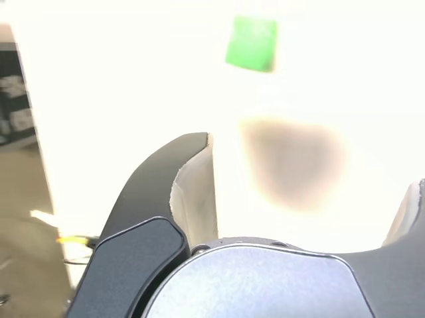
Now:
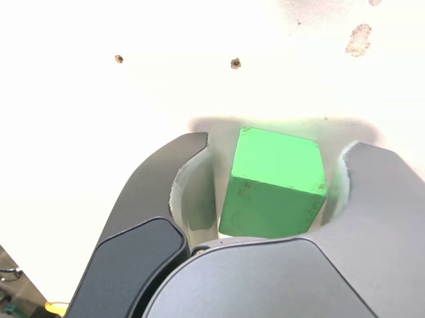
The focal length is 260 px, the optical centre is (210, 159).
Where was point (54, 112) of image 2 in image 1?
[125, 20]
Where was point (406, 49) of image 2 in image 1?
out of view
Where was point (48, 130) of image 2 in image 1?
[117, 35]
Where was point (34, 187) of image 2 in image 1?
[91, 88]
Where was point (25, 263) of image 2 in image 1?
[56, 182]
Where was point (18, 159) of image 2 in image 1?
[88, 63]
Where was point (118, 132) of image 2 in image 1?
[163, 30]
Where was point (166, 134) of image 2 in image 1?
[192, 29]
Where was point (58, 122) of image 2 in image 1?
[126, 27]
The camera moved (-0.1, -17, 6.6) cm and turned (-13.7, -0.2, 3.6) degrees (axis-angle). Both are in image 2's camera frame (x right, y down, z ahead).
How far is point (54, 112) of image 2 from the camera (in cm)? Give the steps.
Same point in image 1: (125, 20)
Lens distortion: small
Corrected for the turn = (125, 20) rotated by (13.7, 0.2, -3.6) degrees = (99, -66)
Shift in y = -66 − 112 = -178 px
Pixels from centre = -66 − 159 = -225 px
Depth = (focal length × move down − pixels from centre × move ahead) / shift = (260 × (-17) − (-225) × 6.6) / (-178) = (-4420 − (-1485)) / (-178) = -2935 / (-178) = 16.5 cm
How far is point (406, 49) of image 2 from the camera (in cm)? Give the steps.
Same point in image 1: out of view, so can't triangulate
Depth by eye ≈ 10.0 cm
